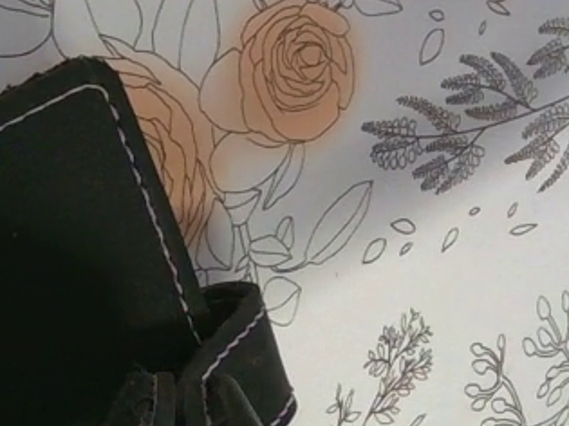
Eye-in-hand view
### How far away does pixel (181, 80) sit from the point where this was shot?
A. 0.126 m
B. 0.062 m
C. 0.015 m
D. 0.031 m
A

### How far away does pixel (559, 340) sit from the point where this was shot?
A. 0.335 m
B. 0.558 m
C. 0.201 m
C

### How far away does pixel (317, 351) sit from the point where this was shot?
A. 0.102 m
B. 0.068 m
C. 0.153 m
C

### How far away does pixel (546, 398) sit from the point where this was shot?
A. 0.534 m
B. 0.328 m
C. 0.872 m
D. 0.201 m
D

